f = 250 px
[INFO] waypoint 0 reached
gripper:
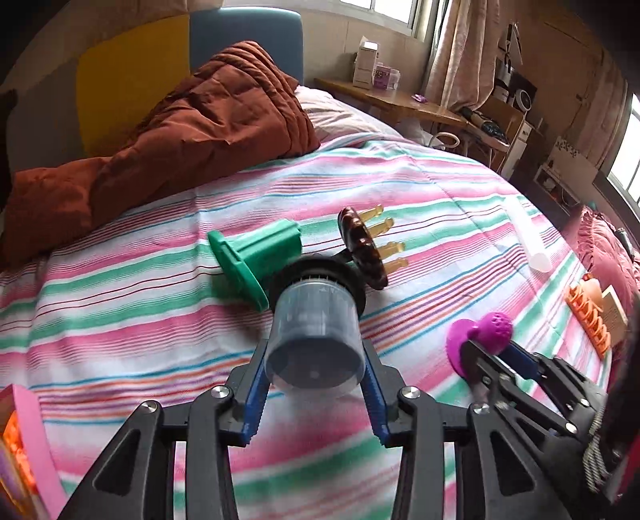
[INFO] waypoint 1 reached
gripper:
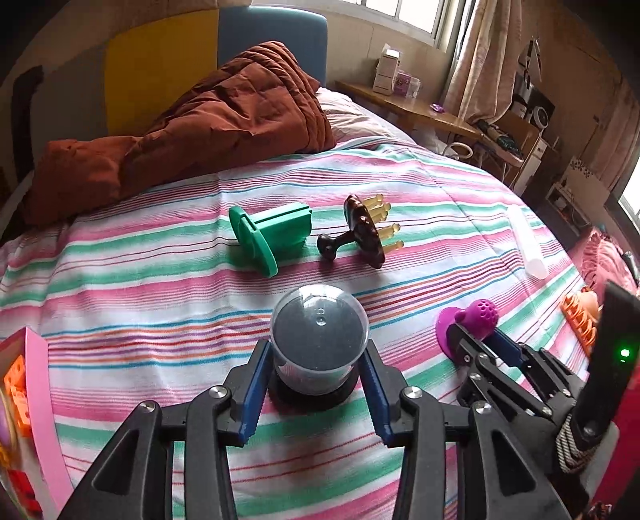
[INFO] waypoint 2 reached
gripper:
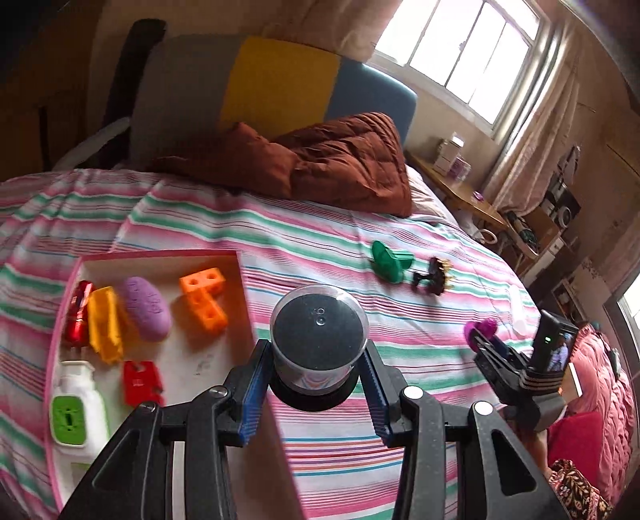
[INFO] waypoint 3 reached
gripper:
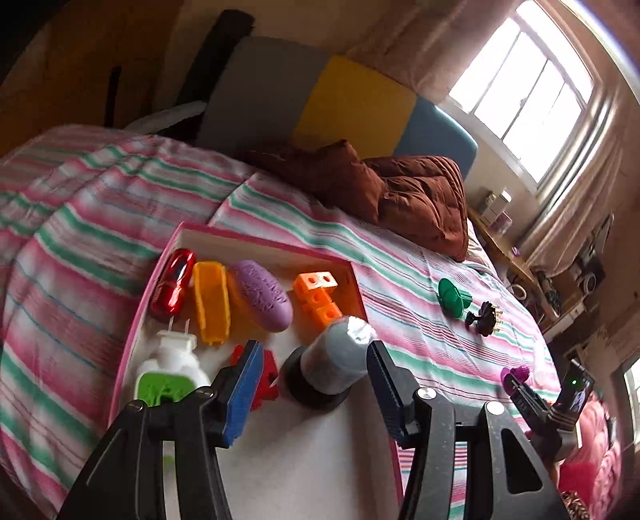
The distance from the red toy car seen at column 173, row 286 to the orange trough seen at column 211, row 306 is 0.035 metres.
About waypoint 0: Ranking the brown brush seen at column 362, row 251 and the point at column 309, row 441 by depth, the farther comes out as the brown brush seen at column 362, row 251.
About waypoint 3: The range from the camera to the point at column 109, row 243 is 0.191 metres.
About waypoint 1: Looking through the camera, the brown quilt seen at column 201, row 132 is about 0.227 metres away.
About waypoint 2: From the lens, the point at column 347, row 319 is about 0.102 metres away.
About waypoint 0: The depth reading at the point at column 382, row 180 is 0.287 metres.
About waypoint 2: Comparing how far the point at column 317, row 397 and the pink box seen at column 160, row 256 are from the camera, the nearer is the point at column 317, row 397.
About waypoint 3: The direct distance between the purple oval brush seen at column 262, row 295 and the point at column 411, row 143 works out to 0.917 metres.
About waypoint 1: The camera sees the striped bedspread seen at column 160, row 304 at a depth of 0.159 metres.
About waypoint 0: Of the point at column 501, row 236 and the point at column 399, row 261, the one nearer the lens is the point at column 399, row 261.
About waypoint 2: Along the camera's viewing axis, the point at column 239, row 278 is 0.227 metres out.
